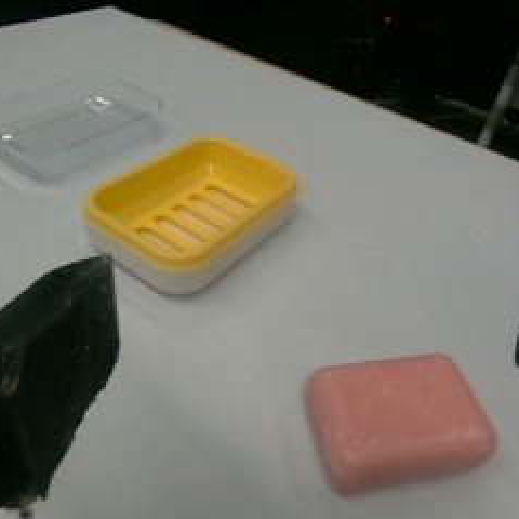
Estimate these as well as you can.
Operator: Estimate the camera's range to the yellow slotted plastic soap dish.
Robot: 33.0 cm
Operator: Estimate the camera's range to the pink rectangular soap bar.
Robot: 20.5 cm
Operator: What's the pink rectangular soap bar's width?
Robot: 5.5 cm
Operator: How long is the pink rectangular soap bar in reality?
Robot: 7.8 cm
